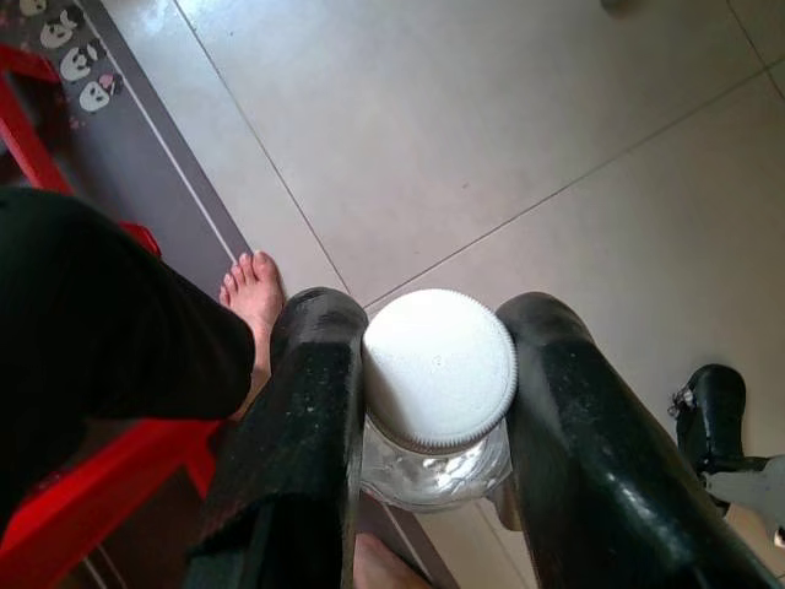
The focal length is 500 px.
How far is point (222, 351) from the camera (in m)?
0.432
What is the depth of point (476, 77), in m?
0.639
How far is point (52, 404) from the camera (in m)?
0.254
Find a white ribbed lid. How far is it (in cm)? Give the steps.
Position in the image: (439, 368)
Endpoints: (439, 290), (439, 453)
Size in the image = 453 − 290 = 163 px
Real size ≈ 2.7 cm
Distance from the camera = focal length × real size ÷ size in the image = 500 × 2.7 ÷ 163 = 8.3 cm
